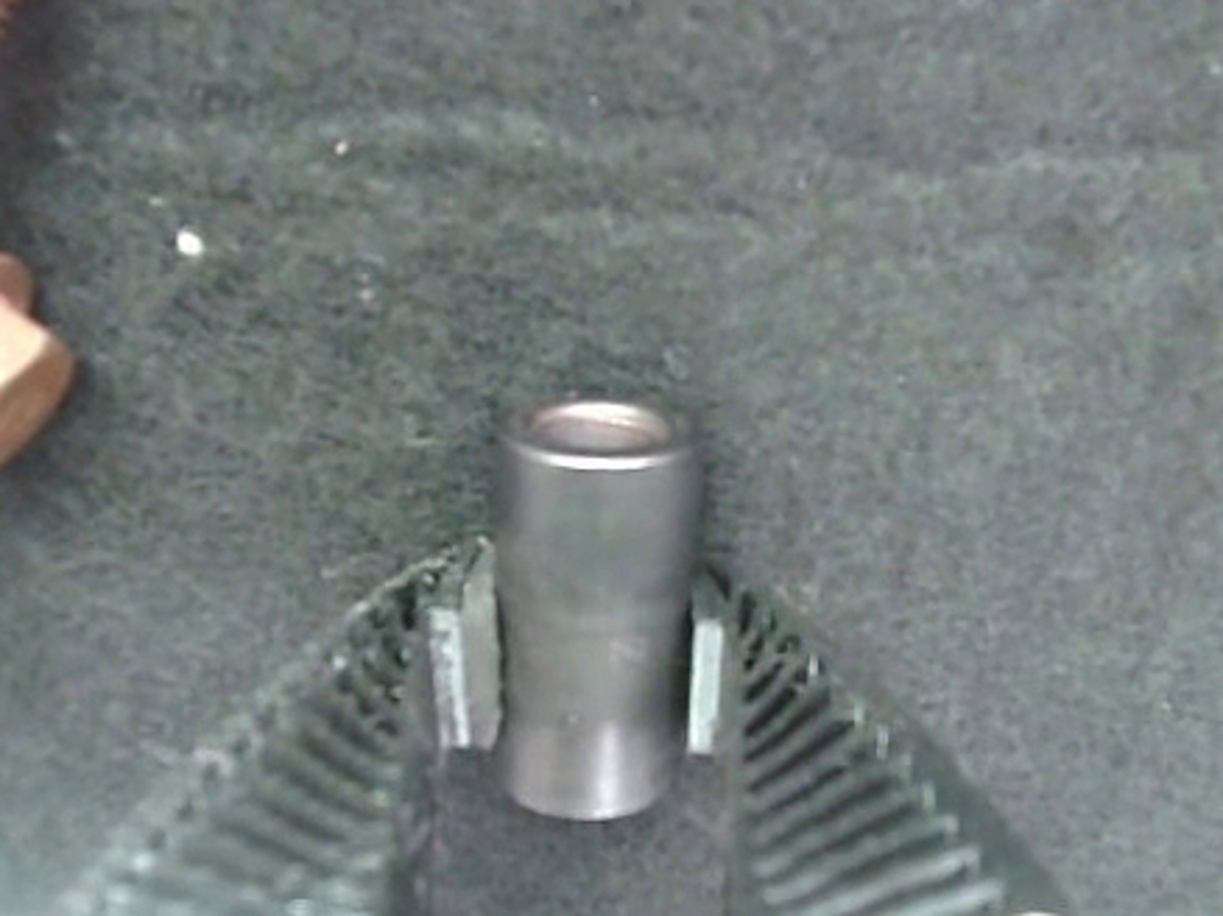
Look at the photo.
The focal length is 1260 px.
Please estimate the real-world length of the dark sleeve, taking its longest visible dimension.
Roughly 0.038 m at its longest.
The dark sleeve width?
I'd say 0.016 m.
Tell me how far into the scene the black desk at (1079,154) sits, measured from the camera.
Its depth is about 0.106 m.
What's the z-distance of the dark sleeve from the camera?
0.103 m from the camera.
